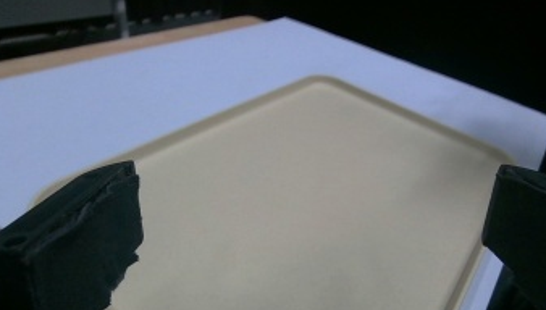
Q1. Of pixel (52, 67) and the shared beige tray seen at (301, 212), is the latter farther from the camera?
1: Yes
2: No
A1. 2

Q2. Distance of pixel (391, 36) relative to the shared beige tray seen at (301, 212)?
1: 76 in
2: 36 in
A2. 2

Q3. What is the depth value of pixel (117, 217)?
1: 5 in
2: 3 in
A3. 2

